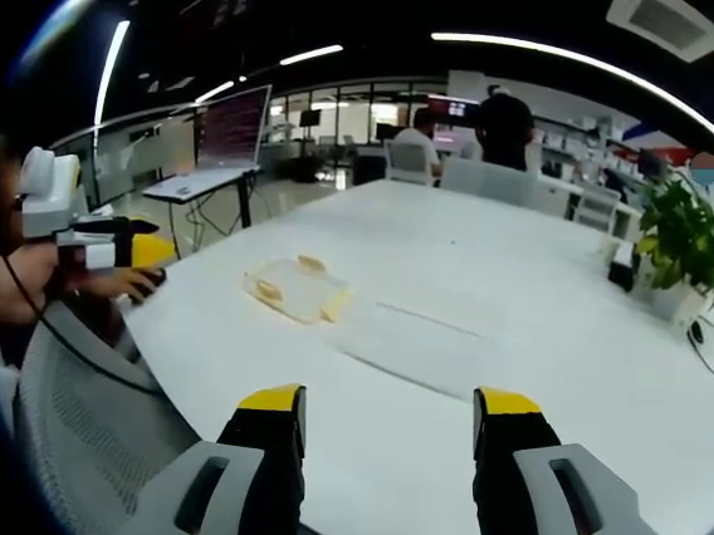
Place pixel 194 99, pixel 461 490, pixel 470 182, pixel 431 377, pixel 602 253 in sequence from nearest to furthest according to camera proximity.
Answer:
pixel 461 490, pixel 431 377, pixel 602 253, pixel 470 182, pixel 194 99

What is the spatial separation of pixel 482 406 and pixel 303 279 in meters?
0.38

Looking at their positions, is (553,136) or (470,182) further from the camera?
(553,136)

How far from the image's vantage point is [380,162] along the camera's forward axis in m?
4.48

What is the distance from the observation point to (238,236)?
0.63 m

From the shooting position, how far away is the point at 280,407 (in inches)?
3.31

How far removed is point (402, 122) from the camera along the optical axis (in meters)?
5.24

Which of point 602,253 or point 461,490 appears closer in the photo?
point 461,490

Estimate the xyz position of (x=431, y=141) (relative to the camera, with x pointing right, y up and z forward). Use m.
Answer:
(0.646, 1.141, 2.134)

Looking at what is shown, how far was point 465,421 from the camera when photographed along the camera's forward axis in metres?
0.21

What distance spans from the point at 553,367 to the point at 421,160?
7.276ft

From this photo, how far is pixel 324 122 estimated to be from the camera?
5.34m

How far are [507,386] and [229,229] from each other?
3.15m

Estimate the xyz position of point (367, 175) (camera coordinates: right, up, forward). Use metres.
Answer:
(0.169, 1.654, 4.575)

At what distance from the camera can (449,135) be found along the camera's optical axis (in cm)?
293.5

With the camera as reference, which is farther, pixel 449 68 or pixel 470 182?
pixel 449 68

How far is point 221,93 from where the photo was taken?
482.2 cm

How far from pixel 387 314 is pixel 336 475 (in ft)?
0.76

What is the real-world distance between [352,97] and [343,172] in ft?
6.40

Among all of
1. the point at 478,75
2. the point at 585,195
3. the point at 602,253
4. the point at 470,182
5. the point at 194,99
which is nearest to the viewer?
the point at 602,253

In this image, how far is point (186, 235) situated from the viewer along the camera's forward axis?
273.5 cm

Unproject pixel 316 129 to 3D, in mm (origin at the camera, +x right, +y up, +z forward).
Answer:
(-963, 3035, 5306)

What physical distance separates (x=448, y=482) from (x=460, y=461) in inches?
0.98
